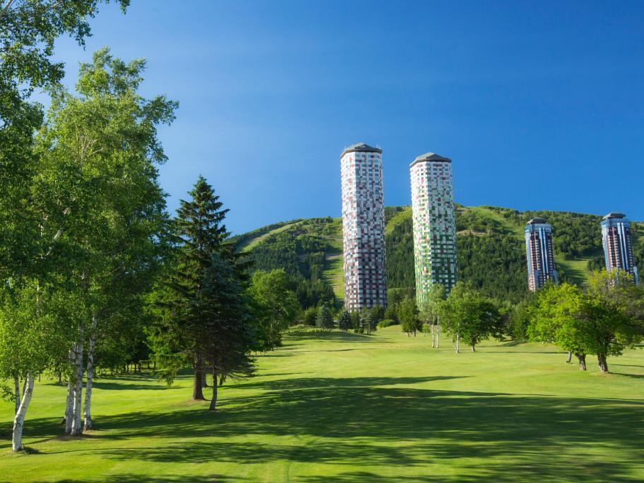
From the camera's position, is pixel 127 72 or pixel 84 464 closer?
pixel 84 464

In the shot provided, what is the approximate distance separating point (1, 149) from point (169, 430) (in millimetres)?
16184

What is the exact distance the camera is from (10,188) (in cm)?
1710

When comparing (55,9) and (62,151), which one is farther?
(62,151)

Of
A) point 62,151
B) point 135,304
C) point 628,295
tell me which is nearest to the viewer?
point 62,151

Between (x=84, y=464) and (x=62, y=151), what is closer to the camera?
(x=84, y=464)

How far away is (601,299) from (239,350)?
3386 cm

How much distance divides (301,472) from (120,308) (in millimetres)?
16046

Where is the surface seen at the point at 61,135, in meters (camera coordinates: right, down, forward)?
(-13.10, -5.35, 25.41)

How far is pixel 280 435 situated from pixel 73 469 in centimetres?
843

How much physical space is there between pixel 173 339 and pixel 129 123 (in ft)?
52.0

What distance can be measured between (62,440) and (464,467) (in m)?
19.5

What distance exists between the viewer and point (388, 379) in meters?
47.8

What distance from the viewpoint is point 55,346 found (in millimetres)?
22950

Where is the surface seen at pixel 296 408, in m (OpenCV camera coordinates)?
(-1.61, 10.39, 31.22)

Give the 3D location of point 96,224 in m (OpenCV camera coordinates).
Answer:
(-9.51, -0.72, 21.33)

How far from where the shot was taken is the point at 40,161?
20.3 metres

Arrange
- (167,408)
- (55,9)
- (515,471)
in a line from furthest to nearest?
(167,408) → (55,9) → (515,471)

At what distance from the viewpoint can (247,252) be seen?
44.6 metres

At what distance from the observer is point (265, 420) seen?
89.5 feet

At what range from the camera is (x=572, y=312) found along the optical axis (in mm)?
45093

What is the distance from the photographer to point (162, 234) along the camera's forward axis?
28.6 meters

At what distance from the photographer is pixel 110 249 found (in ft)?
85.2
